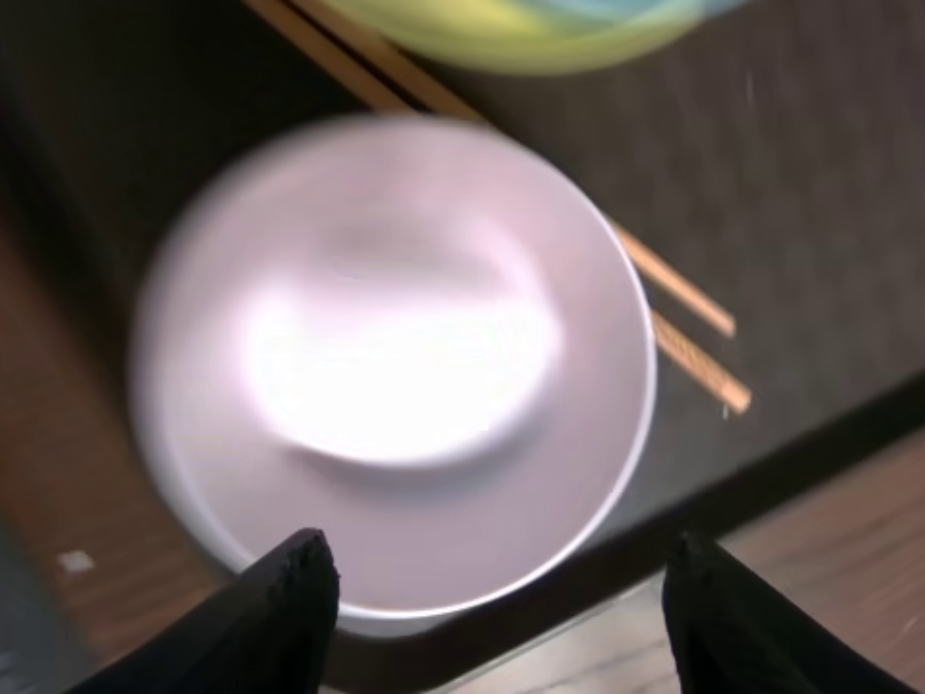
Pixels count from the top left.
closer_to_gripper the plate at (396, 355) or the black tray at (823, 169) ... The plate
